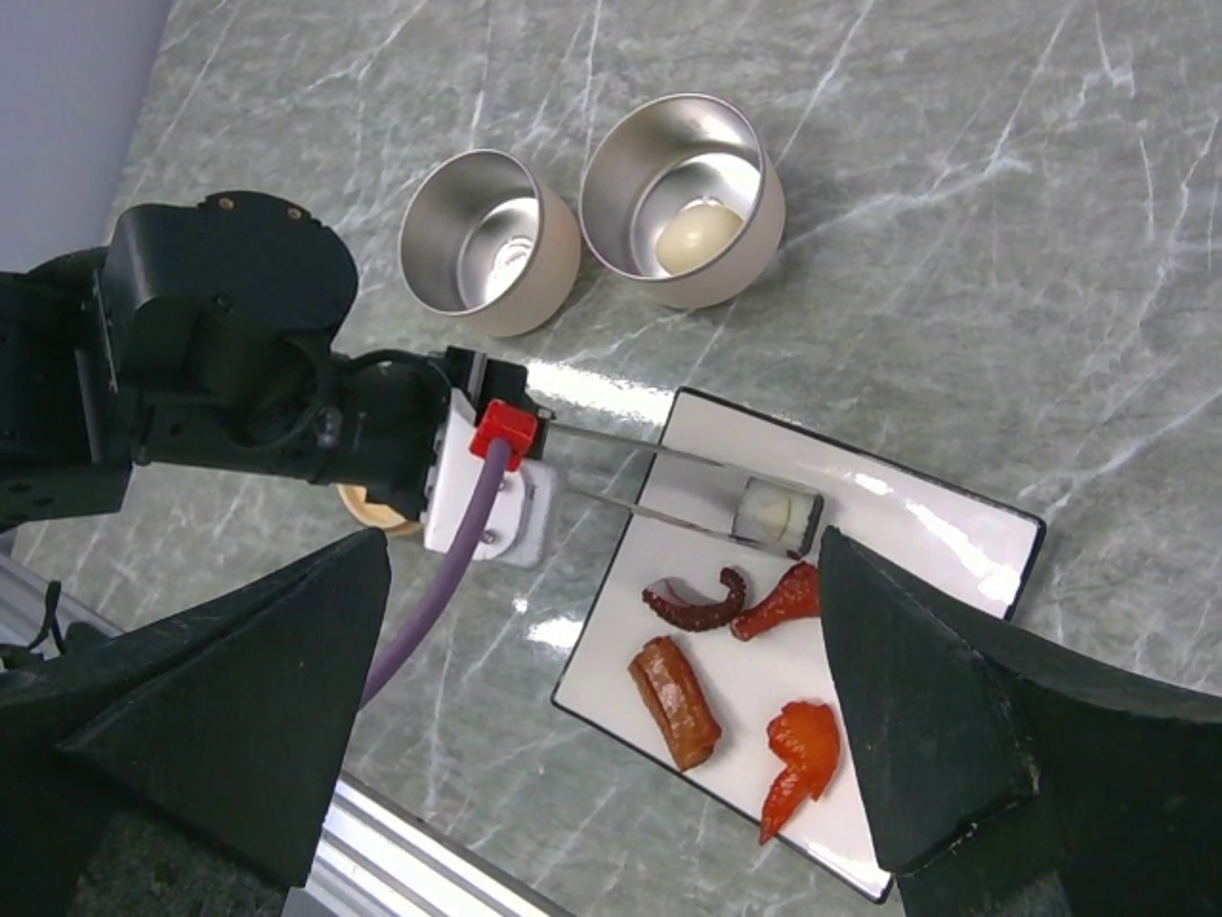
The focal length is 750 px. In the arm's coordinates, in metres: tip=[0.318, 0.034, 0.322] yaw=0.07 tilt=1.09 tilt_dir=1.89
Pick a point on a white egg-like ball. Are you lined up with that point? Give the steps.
White egg-like ball: at (701, 230)
Where the gripper would land if it went straight down: (856, 566)
Offset right in the image ≈ -0.073 m
Offset up in the image ≈ 0.199 m
Image right, in the arm's axes = (cos(yaw), sin(yaw)) = (cos(0.07), sin(0.07)) = (0.998, 0.070)
Image up, in the arm's axes = (-sin(yaw), cos(yaw)) = (-0.070, 0.998)
Move = offset right × image right + offset up × image up = -0.073 × (0.998, 0.070) + 0.199 × (-0.070, 0.998) = (-0.087, 0.193) m
New position = tip + move = (0.318, 0.034) + (-0.087, 0.193) = (0.231, 0.227) m
Length of the move = √((-0.087)² + 0.193²) = 0.212 m
Lined up (within 0.02 m)? 0.212 ≥ 0.02, so no
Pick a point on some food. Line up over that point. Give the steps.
Food: at (663, 677)
Where the gripper would land if it went straight down: (856, 566)
Offset right in the image ≈ -0.109 m
Offset up in the image ≈ -0.064 m
Image right, in the arm's axes = (cos(yaw), sin(yaw)) = (cos(0.07), sin(0.07)) = (0.998, 0.070)
Image up, in the arm's axes = (-sin(yaw), cos(yaw)) = (-0.070, 0.998)
Move = offset right × image right + offset up × image up = -0.109 × (0.998, 0.070) + (-0.064) × (-0.070, 0.998) = (-0.104, -0.072) m
New position = tip + move = (0.318, 0.034) + (-0.104, -0.072) = (0.214, -0.038) m
Length of the move = √((-0.104)² + (-0.072)²) = 0.126 m
Lined up to begin with (within 0.02 m)? 0.126 ≥ 0.02, so no
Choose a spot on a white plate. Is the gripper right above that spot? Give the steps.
White plate: at (969, 545)
Where the gripper would land if it went straight down: (856, 566)
Offset right in the image ≈ 0.060 m
Offset up in the image ≈ 0.011 m
Image right, in the arm's axes = (cos(yaw), sin(yaw)) = (cos(0.07), sin(0.07)) = (0.998, 0.070)
Image up, in the arm's axes = (-sin(yaw), cos(yaw)) = (-0.070, 0.998)
Move = offset right × image right + offset up × image up = 0.060 × (0.998, 0.070) + 0.011 × (-0.070, 0.998) = (0.059, 0.015) m
New position = tip + move = (0.318, 0.034) + (0.059, 0.015) = (0.377, 0.049) m
Length of the move = √(0.059² + 0.015²) = 0.061 m
Lined up (within 0.02 m)? 0.061 ≥ 0.02, so no
